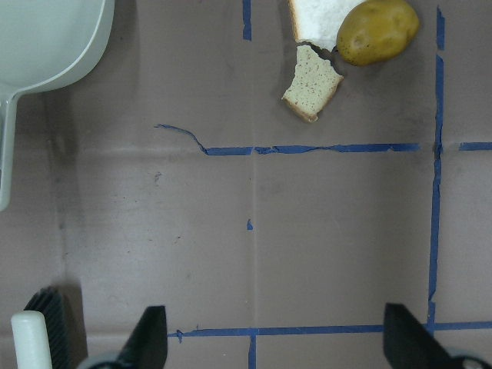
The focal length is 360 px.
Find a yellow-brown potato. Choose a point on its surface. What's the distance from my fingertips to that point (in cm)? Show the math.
Where the fingertips would meet: pixel (273, 313), depth ≈ 16.0 cm
Yellow-brown potato: pixel (378, 30), depth ≈ 38.5 cm
Ahead = object depth − fingertip depth = 38.5 − 16.0 = 22.5 cm
Right of the fingertips ≈ 12.9 cm
Down from the fingertips ≈ -22.4 cm
Distance = √(ahead² + right² + down²) = √(22.5² + 12.9² + (-22.4)²) = 34.3 cm
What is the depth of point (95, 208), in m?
0.456
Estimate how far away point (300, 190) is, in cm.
45.5
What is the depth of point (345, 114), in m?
0.445
